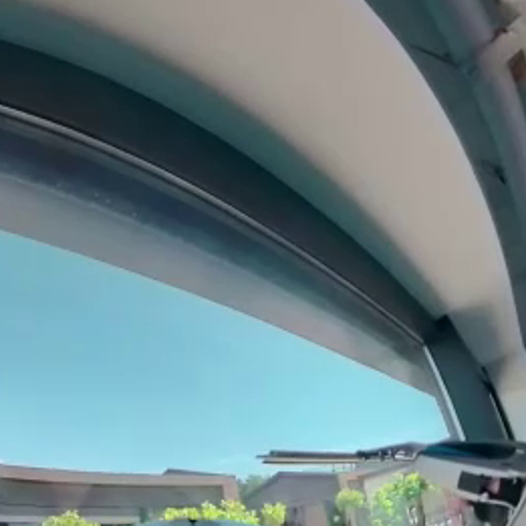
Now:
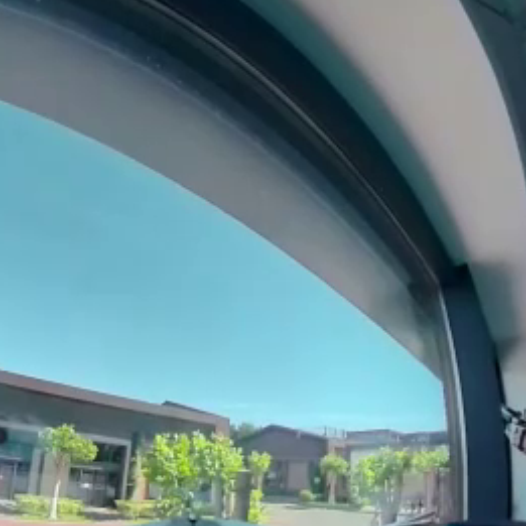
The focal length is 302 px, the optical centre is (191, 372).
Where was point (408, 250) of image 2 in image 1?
[387, 320]
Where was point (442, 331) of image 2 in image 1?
[432, 378]
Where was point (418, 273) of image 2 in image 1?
[401, 337]
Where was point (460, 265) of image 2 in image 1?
[440, 317]
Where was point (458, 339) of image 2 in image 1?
[449, 381]
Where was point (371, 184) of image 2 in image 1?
[342, 274]
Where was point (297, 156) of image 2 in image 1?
[262, 265]
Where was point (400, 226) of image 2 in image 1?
[376, 303]
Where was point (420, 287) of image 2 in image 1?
[405, 348]
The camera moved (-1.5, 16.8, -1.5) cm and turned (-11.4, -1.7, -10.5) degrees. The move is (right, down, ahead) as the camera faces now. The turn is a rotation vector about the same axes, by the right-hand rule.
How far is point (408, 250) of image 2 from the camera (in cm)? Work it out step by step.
In image 1: (387, 320)
Lens distortion: too large to triangulate
Depth: about 76.3 cm
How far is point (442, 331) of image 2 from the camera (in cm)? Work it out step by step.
In image 1: (432, 378)
Lens distortion: too large to triangulate
Depth: about 88.1 cm
